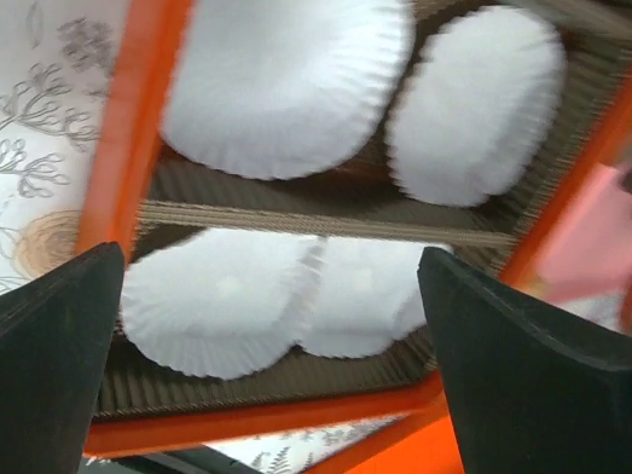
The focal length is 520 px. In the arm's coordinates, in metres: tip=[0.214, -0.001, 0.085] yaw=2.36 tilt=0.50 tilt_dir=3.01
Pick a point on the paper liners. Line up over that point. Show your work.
Paper liners: at (288, 40)
Spot straight below the gripper: (211, 159)
Offset right in the picture ≈ 0.036 m
Offset up in the picture ≈ 0.038 m
Picture right, in the arm's axes = (cos(yaw), sin(yaw)) = (cos(2.36), sin(2.36)) = (-0.710, 0.704)
Picture up, in the arm's axes = (-sin(yaw), cos(yaw)) = (-0.704, -0.710)
Move = offset right · picture right + offset up · picture up = 0.036 · (-0.710, 0.704) + 0.038 · (-0.704, -0.710) = (-0.052, -0.002) m
Goal = tip + move = (0.214, -0.001) + (-0.052, -0.002) = (0.162, -0.003) m
Distance to move = √((-0.052)² + (-0.002)²) = 0.052 m
Lined up before the move (within 0.02 m)? 0.052 ≥ 0.02, so no
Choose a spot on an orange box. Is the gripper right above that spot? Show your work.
Orange box: at (150, 63)
Spot straight below the gripper: (211, 159)
Offset right in the picture ≈ -0.022 m
Offset up in the picture ≈ 0.050 m
Picture right, in the arm's axes = (cos(yaw), sin(yaw)) = (cos(2.36), sin(2.36)) = (-0.710, 0.704)
Picture up, in the arm's axes = (-sin(yaw), cos(yaw)) = (-0.704, -0.710)
Move = offset right · picture right + offset up · picture up = -0.022 · (-0.710, 0.704) + 0.050 · (-0.704, -0.710) = (-0.020, -0.051) m
Goal = tip + move = (0.214, -0.001) + (-0.020, -0.051) = (0.194, -0.052) m
Distance to move = √((-0.020)² + (-0.051)²) = 0.055 m
Lined up (within 0.02 m)? 0.055 ≥ 0.02, so no
